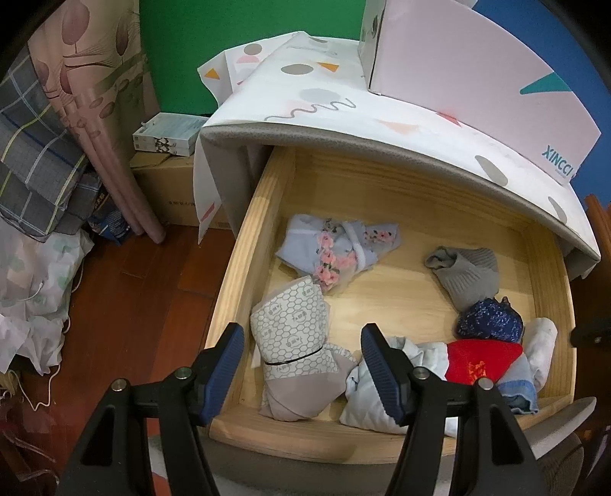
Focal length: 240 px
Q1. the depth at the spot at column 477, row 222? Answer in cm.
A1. Close to 28.0 centimetres.

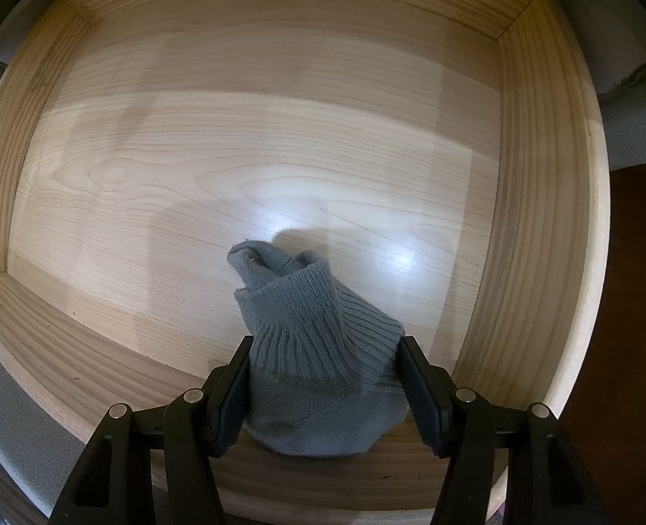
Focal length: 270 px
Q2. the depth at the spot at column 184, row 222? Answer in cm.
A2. Close to 10.6 centimetres.

